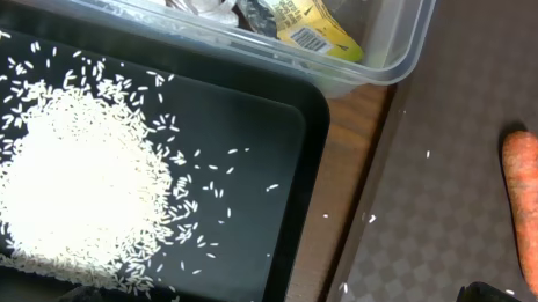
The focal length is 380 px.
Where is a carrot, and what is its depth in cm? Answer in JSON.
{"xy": [522, 146], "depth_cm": 28.1}
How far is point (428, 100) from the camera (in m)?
0.298
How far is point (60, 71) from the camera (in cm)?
27.2
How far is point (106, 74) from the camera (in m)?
0.275
